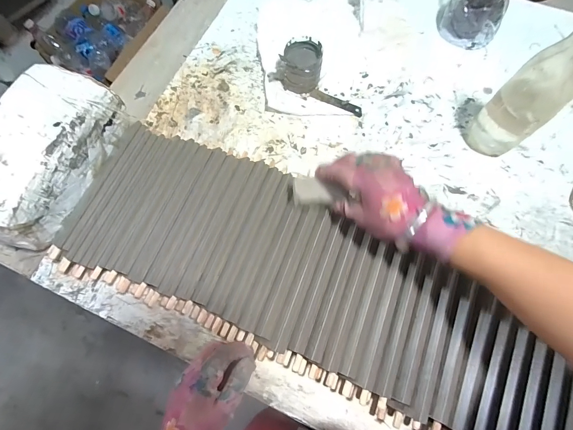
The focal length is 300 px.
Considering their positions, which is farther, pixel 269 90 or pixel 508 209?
pixel 269 90

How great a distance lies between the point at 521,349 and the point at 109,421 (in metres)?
1.53

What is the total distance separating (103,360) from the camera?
122.5 cm

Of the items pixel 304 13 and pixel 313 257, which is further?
pixel 304 13

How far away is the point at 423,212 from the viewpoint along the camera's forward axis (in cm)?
29.3

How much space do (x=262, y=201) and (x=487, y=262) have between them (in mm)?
257

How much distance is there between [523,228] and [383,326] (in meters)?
0.28

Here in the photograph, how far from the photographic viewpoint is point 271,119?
0.51 meters

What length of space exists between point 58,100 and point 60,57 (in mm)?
957

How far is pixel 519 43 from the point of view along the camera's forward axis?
55.3 centimetres

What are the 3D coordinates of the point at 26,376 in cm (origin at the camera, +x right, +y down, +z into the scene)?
(-109.2, 67.9, 126.9)

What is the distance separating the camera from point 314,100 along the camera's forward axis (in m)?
0.51

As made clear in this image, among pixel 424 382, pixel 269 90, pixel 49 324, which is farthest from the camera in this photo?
pixel 49 324

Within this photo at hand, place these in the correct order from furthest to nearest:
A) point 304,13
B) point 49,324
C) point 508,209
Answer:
point 49,324 → point 304,13 → point 508,209

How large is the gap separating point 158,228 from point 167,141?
13.0 centimetres

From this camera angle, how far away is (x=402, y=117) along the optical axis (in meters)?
0.51

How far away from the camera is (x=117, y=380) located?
1.25 metres

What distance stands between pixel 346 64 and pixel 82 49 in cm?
99.3

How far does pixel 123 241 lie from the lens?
39.3 cm

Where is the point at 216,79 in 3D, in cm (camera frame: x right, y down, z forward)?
(-12.5, -24.0, 53.6)

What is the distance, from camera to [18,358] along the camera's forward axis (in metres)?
1.30

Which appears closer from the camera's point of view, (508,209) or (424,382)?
(424,382)

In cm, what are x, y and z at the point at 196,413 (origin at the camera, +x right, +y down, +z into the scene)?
(-8.8, 19.4, 29.4)
